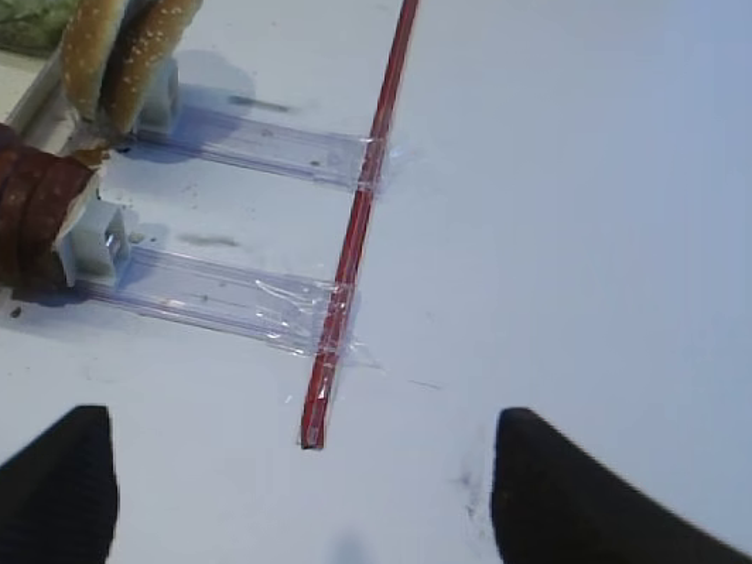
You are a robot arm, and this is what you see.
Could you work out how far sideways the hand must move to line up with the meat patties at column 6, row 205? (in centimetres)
Left 12.4 centimetres

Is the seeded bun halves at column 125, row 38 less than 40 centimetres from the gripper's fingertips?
Yes

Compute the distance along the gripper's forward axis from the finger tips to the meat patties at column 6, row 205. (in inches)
7.2 inches

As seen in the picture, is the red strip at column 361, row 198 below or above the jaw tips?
Above

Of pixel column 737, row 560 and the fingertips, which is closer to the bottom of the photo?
Pixel column 737, row 560

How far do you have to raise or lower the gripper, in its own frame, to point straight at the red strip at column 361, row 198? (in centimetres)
Down 3.1 centimetres

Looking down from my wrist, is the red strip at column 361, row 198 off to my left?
No

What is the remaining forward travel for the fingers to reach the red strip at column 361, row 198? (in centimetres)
27.3 centimetres

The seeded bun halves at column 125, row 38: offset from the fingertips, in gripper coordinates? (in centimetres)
Left 8.4 centimetres, then up 5.4 centimetres, then forward 25.1 centimetres

